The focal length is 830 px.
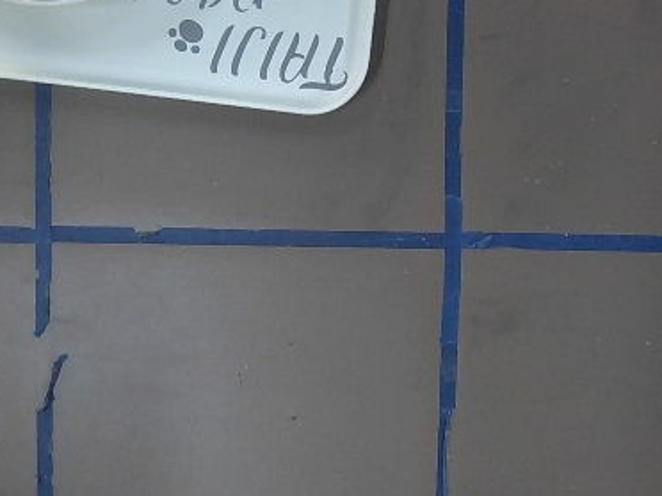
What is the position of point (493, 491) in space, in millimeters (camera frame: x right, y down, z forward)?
(98, 147, 497)

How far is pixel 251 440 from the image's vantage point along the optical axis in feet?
1.666

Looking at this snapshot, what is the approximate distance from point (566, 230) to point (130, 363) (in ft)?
0.893

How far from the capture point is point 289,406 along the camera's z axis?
19.86 inches

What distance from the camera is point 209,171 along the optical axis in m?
0.497

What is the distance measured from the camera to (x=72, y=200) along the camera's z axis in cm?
50.5

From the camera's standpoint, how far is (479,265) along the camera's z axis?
48.7 cm

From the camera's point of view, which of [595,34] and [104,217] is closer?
[595,34]

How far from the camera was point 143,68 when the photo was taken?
0.493 metres

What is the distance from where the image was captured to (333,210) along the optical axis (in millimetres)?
492

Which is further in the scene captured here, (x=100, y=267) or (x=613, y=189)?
(x=100, y=267)

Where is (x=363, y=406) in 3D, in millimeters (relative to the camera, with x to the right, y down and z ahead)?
(20, 95, 500)

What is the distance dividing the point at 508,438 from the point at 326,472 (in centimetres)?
11.1

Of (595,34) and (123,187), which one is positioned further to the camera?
(123,187)

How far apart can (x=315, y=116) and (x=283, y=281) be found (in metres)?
0.100

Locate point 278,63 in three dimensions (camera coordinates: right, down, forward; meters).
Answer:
(-0.030, -0.108, 0.485)

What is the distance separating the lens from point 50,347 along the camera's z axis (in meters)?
0.512

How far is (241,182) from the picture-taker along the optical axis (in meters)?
0.496

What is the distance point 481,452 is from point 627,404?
92 mm

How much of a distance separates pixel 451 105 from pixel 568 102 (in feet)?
0.225

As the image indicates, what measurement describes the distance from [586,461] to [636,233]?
14.0 cm
